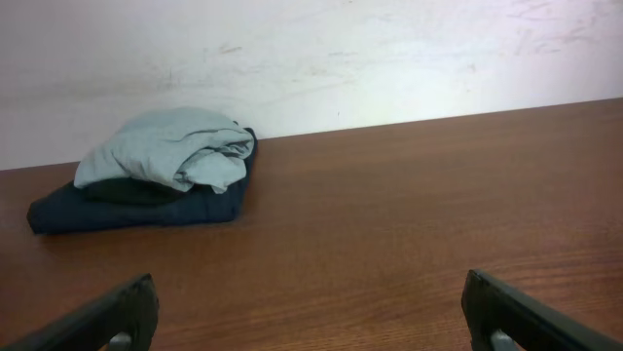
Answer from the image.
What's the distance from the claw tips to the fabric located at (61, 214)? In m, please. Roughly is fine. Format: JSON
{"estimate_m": 0.42}
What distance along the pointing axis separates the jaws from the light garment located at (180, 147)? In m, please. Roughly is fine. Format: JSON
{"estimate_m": 0.30}
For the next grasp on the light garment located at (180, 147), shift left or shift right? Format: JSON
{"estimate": "left"}
